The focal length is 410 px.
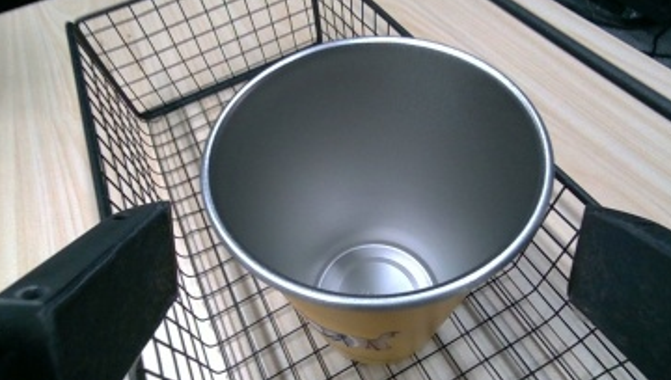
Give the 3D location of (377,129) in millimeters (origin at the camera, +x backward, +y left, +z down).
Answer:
(-153, -16, -23)

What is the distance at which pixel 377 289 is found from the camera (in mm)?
194

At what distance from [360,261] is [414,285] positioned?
0.029m

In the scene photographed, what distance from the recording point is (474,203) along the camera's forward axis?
0.143m

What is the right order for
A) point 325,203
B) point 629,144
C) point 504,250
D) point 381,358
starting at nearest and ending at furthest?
point 504,250 < point 381,358 < point 325,203 < point 629,144

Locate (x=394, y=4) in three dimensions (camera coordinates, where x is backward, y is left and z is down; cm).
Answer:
(-33.4, -4.9, -15.4)

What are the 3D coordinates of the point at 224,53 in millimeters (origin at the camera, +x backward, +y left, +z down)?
(-288, 80, -98)

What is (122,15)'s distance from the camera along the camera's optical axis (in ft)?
1.202

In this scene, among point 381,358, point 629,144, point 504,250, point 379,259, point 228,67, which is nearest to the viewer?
point 504,250

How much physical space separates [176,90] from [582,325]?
0.289m

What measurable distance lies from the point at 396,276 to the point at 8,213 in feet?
0.783

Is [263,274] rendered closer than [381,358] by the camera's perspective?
Yes

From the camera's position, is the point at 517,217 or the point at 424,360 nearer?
the point at 517,217

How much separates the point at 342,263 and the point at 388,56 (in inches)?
4.34

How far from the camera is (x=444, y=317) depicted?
0.114 metres

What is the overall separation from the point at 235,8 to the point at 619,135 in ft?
1.008

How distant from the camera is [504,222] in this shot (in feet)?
0.395

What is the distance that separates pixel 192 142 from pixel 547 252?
0.217 metres

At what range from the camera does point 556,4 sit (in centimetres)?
31.4

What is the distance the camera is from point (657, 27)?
1.269m

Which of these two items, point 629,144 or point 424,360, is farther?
point 629,144

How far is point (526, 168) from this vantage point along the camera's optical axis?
0.104 metres

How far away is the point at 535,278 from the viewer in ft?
0.635
